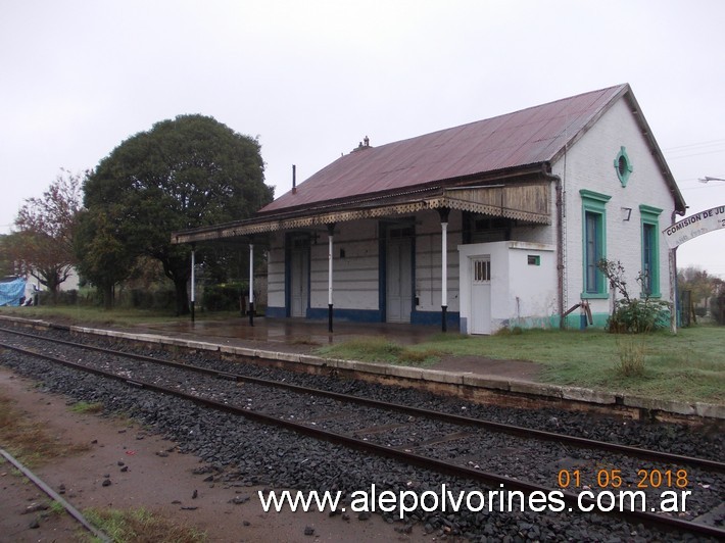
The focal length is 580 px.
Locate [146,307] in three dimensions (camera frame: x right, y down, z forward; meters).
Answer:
(-11.57, 1.94, 31.25)

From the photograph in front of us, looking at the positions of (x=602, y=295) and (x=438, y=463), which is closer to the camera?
(x=438, y=463)

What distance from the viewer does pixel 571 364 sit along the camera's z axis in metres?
8.56

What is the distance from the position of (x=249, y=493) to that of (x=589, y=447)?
3.50 meters

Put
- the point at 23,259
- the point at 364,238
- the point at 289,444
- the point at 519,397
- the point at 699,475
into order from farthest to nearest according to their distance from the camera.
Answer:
the point at 23,259, the point at 364,238, the point at 519,397, the point at 289,444, the point at 699,475

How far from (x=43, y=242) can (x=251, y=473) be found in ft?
116

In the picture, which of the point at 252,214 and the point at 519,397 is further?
the point at 252,214

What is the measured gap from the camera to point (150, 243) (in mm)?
23000

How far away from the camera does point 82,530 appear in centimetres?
415

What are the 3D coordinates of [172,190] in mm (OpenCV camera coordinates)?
(-7843, -3343, 24031)

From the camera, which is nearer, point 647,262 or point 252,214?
point 647,262

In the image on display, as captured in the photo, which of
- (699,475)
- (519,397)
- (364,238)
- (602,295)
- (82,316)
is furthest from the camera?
(82,316)

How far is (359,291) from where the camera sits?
19.4 metres

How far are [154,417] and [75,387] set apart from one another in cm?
330

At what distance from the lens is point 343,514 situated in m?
4.46

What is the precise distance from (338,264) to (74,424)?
13014mm

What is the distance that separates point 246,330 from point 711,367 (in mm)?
12625

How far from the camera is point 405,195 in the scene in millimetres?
16469

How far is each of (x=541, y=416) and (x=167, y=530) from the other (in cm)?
493

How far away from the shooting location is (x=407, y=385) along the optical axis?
9.54m

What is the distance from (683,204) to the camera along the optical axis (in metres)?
20.3

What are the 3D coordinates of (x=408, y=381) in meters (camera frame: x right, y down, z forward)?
(0.76, 1.79, 9.54)

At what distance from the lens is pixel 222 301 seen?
28484 millimetres
